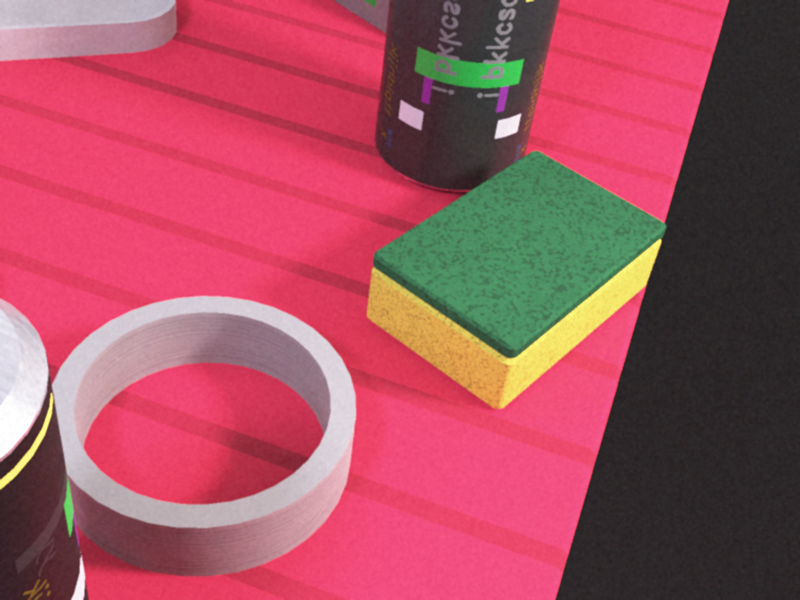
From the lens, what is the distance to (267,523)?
29.8 cm

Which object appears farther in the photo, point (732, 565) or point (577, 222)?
point (732, 565)

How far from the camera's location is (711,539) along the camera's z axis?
140.4 centimetres

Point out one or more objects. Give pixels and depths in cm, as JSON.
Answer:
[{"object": "sponge", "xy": [512, 275], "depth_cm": 36.7}]

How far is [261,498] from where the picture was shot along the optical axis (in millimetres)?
299

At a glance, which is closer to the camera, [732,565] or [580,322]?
[580,322]

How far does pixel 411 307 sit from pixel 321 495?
82mm

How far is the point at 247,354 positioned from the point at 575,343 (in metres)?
0.12

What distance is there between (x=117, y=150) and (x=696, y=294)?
144.6cm

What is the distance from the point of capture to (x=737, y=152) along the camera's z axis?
2.08m

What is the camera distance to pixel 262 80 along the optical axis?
19.57 inches

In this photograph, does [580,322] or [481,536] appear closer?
[481,536]

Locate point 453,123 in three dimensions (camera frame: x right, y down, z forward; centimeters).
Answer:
(2.1, -6.9, 42.1)

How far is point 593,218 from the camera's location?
0.40m

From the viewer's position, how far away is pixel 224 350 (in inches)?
14.26

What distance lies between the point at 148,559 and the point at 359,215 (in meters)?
0.18

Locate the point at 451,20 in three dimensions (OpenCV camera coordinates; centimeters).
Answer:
(1.9, -10.2, 39.2)

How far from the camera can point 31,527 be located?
18.9 cm
